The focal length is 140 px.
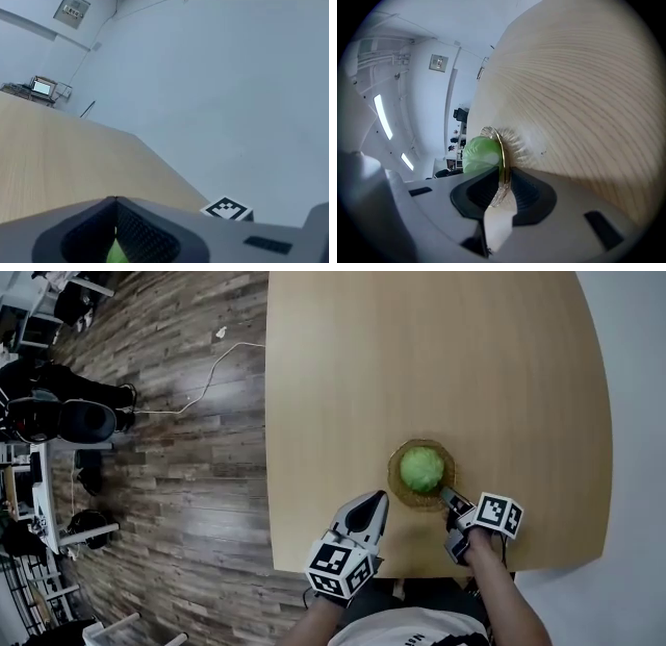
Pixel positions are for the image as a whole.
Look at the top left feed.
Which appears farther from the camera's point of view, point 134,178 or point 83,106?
point 83,106

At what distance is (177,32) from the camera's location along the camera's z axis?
1105 millimetres

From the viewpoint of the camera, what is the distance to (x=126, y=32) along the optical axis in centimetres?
164.9

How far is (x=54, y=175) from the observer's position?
264mm

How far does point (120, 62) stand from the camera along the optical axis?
1529 mm

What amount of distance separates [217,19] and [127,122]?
1.047 meters

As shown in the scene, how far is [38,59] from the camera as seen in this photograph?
1.641 m

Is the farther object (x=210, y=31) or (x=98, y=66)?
(x=98, y=66)

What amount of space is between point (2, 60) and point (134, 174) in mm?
2814

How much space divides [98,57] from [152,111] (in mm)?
1647

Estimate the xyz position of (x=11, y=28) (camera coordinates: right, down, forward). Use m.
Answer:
(-2.213, -1.692, 1.124)

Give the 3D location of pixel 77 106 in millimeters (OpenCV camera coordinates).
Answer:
(-1327, -399, 1966)

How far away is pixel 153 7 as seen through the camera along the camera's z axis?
139.7 cm

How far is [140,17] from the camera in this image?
152.2cm

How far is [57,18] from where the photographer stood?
5.088 ft

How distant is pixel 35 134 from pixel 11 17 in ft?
8.778

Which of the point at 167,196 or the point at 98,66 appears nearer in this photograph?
the point at 167,196

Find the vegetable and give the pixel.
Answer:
(115, 259)
